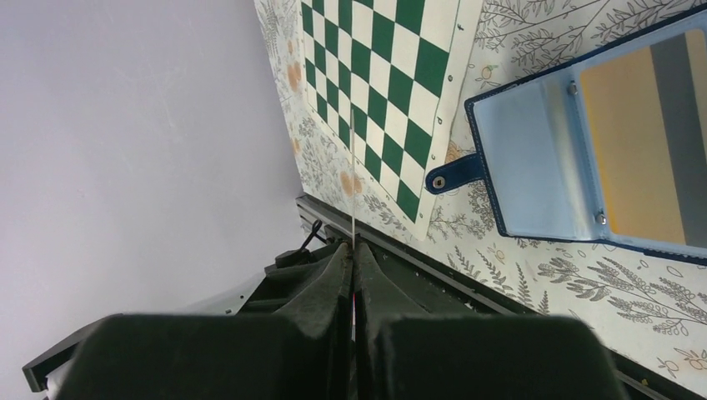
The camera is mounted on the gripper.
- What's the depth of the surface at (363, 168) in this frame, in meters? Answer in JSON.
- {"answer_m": 0.465}
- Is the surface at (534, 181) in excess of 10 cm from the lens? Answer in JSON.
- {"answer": true}
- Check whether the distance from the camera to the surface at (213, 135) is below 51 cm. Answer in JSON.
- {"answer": false}
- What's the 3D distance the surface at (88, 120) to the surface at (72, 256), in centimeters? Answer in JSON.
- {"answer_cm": 26.8}
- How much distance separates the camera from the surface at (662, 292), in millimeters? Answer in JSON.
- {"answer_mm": 186}
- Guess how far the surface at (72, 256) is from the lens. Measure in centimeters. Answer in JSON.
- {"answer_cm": 70.3}
